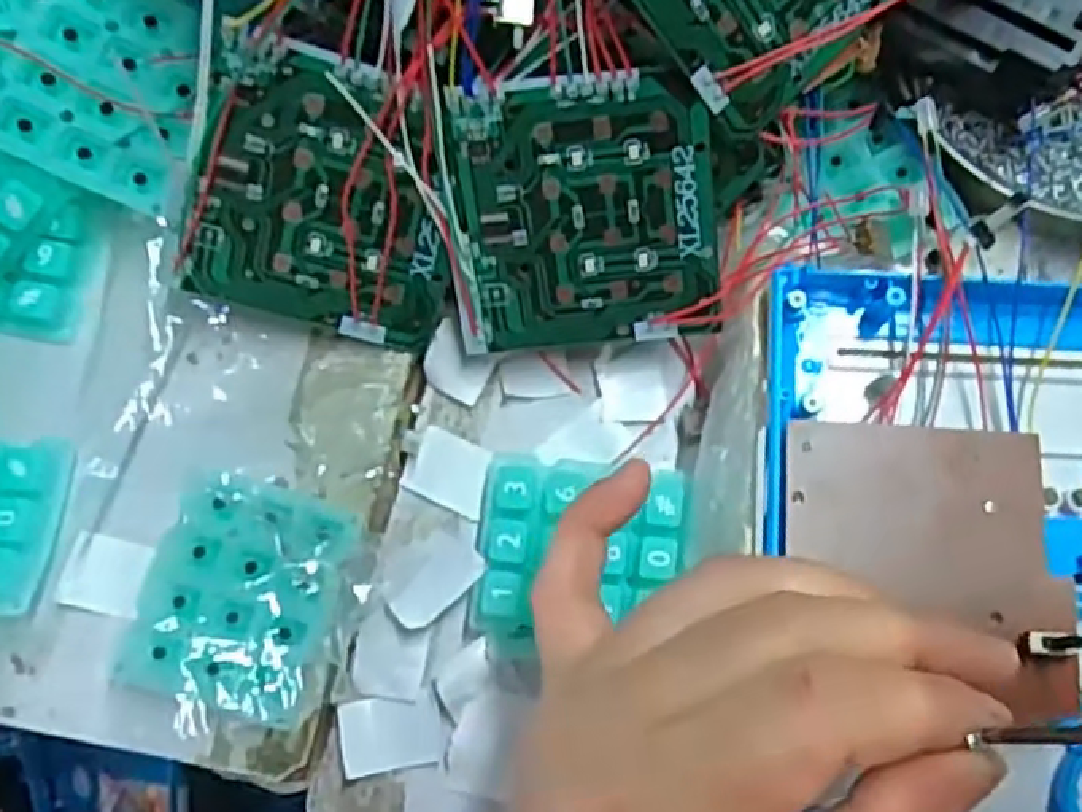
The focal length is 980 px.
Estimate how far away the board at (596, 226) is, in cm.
26.7
